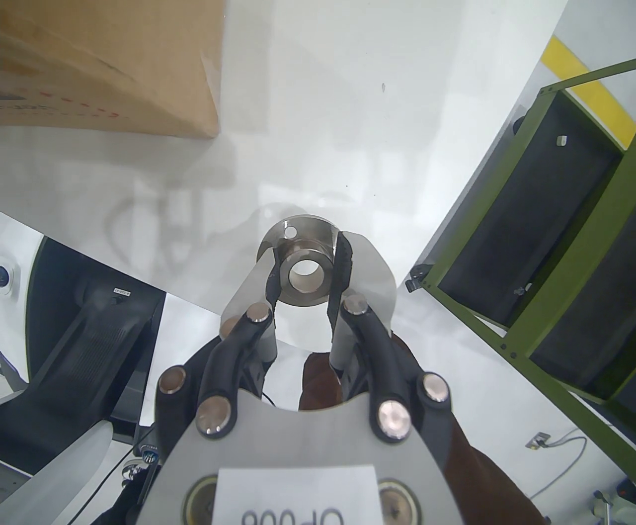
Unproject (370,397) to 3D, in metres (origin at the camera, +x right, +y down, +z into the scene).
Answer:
(0.016, 0.038, 0.061)

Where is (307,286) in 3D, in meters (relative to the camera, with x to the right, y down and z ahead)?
(-0.001, 0.019, 0.135)

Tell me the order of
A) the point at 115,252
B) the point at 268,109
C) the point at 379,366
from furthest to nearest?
1. the point at 115,252
2. the point at 268,109
3. the point at 379,366

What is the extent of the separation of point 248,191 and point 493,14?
0.686 feet

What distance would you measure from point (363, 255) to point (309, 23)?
6.00 inches

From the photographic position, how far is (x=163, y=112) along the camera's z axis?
0.107m

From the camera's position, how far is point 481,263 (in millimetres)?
713

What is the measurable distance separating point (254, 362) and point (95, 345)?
0.734 meters

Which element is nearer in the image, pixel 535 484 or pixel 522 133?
pixel 522 133

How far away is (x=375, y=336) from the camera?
77 millimetres

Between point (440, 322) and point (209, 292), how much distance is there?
999mm

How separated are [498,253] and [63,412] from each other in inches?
46.72

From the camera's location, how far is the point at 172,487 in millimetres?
45

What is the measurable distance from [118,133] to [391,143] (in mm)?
192

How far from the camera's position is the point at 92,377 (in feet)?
1.735

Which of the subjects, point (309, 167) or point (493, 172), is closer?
point (309, 167)

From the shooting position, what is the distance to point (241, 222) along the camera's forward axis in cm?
18.1

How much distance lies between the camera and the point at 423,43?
0.482ft

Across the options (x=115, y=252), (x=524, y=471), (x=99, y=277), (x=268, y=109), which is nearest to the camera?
(x=268, y=109)

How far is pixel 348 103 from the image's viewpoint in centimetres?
15.7

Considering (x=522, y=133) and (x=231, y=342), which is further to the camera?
(x=522, y=133)

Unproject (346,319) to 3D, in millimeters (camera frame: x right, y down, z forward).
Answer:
(13, 24, 84)

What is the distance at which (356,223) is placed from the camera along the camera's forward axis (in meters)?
0.182
